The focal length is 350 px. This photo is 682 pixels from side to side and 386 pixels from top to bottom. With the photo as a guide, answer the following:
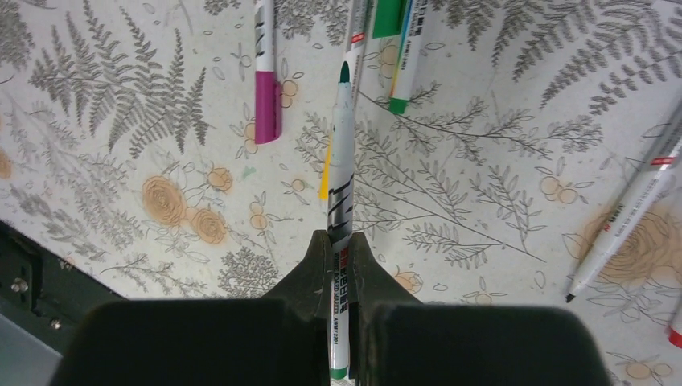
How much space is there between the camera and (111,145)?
255mm

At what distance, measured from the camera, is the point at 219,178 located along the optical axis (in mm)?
235

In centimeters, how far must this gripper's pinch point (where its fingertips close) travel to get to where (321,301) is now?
7.3

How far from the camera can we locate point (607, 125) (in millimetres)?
161

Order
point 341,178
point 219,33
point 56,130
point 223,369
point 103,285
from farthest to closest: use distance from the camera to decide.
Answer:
point 103,285 → point 56,130 → point 219,33 → point 341,178 → point 223,369

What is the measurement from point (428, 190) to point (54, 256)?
13.45 inches

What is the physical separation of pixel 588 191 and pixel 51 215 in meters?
0.399

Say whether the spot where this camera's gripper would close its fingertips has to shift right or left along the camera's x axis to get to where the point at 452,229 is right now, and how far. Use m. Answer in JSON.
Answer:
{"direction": "right", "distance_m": 0.062}

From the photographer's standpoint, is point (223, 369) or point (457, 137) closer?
point (223, 369)

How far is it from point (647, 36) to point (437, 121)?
0.305 ft

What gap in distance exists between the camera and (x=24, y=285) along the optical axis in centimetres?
32.9

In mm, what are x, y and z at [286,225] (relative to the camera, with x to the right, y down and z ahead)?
(-38, 19, 231)

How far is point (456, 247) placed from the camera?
201 mm

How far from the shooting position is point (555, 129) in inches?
6.62

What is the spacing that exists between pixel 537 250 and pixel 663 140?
0.244 feet

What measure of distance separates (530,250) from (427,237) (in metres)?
0.055

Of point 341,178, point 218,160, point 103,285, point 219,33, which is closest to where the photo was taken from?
point 341,178

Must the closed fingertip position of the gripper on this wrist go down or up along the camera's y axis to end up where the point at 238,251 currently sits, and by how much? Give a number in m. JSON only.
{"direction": "down", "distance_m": 0.021}

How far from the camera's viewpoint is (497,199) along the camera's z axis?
0.610 ft

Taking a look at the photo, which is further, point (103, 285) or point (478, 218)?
point (103, 285)

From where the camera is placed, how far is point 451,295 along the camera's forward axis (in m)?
0.211

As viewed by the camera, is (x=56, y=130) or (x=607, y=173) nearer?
(x=607, y=173)

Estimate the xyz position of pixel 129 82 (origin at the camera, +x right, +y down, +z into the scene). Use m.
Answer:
(-0.146, -0.078, 0.233)

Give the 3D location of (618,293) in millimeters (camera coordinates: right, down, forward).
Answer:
(145, 51, 182)

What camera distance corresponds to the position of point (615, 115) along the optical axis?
159 millimetres

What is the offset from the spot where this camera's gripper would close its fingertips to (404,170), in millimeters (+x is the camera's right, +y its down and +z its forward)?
(35, -33, 47)

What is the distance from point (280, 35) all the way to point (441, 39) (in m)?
0.088
